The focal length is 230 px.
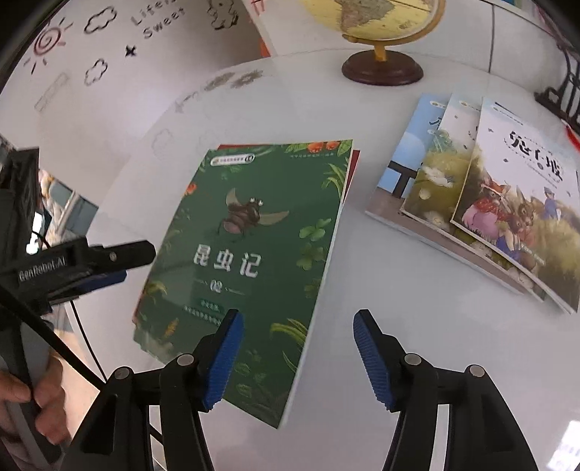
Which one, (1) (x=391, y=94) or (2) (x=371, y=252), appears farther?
(1) (x=391, y=94)

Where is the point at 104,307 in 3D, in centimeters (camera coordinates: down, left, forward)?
(10.5, 29.7, 26.4)

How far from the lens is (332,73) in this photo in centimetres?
32.3

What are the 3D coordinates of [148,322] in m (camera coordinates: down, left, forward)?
(0.078, 0.132, 0.173)

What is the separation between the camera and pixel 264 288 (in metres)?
0.153

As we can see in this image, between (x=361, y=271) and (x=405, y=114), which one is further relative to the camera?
(x=405, y=114)

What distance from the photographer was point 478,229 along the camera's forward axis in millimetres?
134

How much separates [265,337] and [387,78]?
367 mm

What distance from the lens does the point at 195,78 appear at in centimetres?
129.2

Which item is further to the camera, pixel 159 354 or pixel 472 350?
pixel 159 354

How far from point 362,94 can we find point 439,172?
0.177 meters

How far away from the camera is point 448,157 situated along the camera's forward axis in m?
0.177

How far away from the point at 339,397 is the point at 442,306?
0.343ft

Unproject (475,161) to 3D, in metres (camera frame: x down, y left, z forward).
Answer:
(-0.073, -0.170, 0.154)

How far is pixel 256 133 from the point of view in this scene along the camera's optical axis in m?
0.297

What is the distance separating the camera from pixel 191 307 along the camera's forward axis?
16.7cm

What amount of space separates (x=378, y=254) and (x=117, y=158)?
150.0cm

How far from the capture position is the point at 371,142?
22.7 centimetres

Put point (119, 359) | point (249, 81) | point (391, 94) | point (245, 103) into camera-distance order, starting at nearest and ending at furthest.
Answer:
point (119, 359) → point (391, 94) → point (245, 103) → point (249, 81)

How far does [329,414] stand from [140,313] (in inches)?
7.58

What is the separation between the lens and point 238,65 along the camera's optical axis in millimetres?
500

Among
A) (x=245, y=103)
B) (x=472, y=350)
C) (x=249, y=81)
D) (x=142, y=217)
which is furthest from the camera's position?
(x=249, y=81)

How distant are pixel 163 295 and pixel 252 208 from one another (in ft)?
0.367
